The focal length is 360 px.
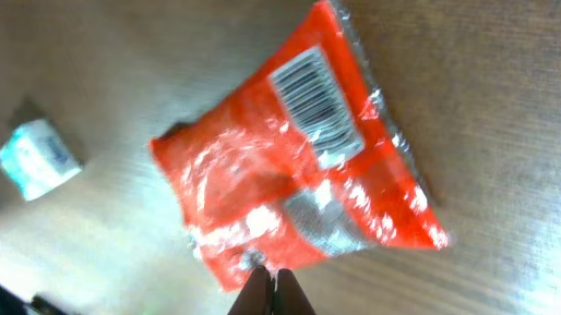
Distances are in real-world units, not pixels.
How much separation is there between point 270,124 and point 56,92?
205 mm

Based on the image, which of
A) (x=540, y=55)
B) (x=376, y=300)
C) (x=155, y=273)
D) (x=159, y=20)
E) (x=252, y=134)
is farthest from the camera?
(x=155, y=273)

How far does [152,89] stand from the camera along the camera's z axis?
0.693ft

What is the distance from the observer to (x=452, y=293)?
0.584 ft

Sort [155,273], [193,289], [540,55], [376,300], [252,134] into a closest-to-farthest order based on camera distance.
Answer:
[540,55] < [252,134] < [376,300] < [193,289] < [155,273]

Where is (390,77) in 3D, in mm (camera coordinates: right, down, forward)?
(44, -32, 143)

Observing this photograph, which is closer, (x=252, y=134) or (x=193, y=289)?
(x=252, y=134)

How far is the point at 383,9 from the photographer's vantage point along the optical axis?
132 millimetres

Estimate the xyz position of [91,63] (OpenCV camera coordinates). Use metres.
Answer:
(-0.124, -0.062, 0.228)

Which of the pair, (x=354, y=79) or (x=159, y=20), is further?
(x=159, y=20)

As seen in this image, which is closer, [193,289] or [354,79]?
[354,79]

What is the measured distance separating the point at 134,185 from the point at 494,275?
0.786ft

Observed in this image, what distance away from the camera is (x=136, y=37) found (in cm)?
19.8

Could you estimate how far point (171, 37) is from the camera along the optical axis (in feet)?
0.609

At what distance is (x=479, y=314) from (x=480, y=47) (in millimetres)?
131

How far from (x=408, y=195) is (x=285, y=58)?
0.073 meters

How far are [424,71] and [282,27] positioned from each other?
0.062 m

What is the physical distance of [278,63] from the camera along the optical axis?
136 millimetres

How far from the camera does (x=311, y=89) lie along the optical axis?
13.1cm

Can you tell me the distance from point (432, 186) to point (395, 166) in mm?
29

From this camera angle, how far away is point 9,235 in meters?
0.496

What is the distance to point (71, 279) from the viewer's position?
45.4 centimetres

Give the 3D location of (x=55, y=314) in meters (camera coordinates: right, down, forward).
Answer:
(-0.365, 0.255, 0.559)
